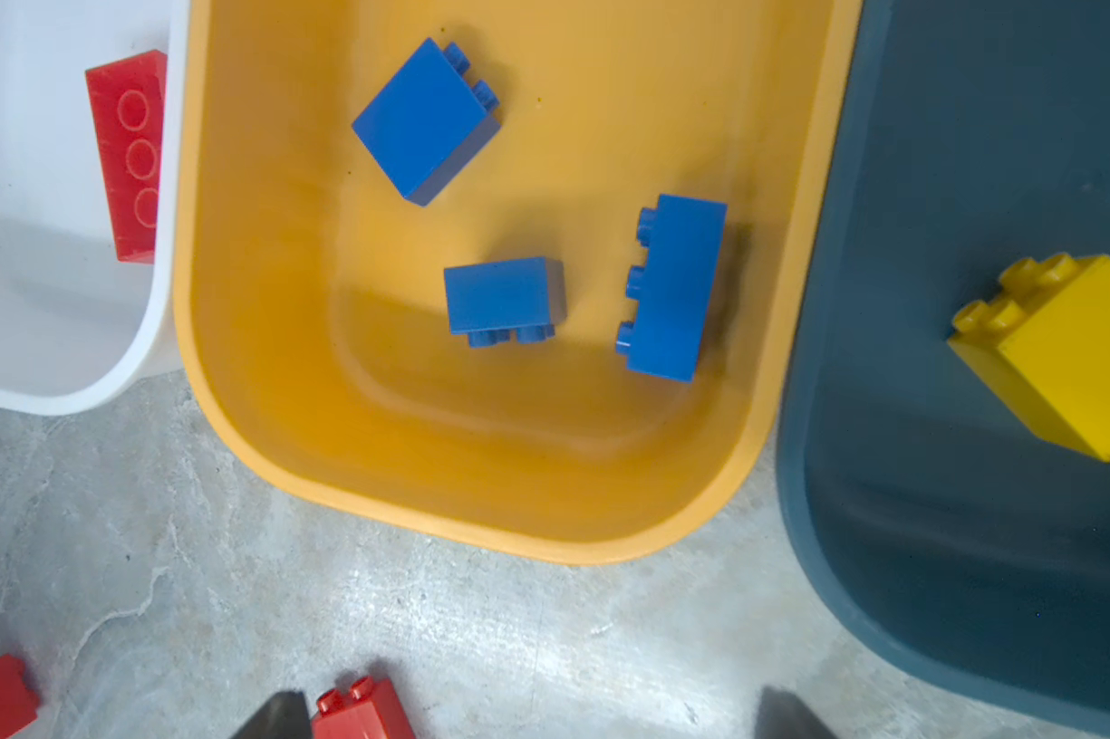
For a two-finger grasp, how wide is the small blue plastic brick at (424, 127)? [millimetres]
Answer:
Roughly 38mm.
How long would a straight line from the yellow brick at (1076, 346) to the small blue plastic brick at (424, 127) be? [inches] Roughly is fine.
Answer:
Roughly 8in.
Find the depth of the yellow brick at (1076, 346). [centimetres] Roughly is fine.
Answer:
Roughly 15cm.
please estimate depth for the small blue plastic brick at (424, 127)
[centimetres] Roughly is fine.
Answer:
Roughly 20cm.
